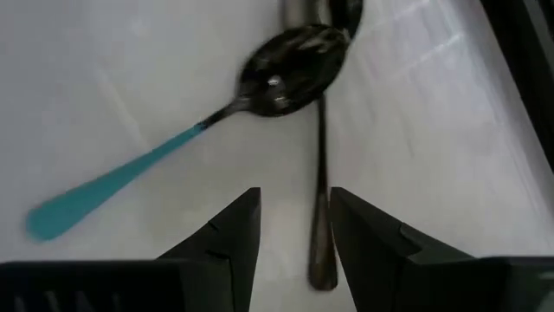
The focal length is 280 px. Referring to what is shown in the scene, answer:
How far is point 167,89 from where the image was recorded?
0.467ft

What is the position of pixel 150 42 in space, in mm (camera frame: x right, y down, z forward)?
(-63, -56, 139)

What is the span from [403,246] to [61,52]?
0.551ft

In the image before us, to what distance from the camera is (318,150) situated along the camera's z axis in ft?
0.502

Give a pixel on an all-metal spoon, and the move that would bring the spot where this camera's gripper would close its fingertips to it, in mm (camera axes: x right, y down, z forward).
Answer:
(322, 199), offset (14, 6, 46)

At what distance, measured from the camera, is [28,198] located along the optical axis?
0.466ft

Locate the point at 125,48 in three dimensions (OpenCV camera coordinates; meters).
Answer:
(-0.075, -0.053, 0.138)

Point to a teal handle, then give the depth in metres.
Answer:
(128,171), 0.145 metres

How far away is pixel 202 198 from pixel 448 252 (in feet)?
0.387

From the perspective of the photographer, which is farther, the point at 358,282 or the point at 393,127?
the point at 393,127

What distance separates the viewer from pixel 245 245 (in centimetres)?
7.3

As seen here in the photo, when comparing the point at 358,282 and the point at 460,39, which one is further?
the point at 460,39

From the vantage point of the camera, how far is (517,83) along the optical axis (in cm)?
15.8

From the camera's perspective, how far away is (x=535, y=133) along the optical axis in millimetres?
164

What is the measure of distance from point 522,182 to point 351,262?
14.9 cm

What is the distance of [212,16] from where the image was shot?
140 millimetres

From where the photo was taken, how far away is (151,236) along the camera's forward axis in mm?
150

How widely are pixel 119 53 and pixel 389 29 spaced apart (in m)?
0.140
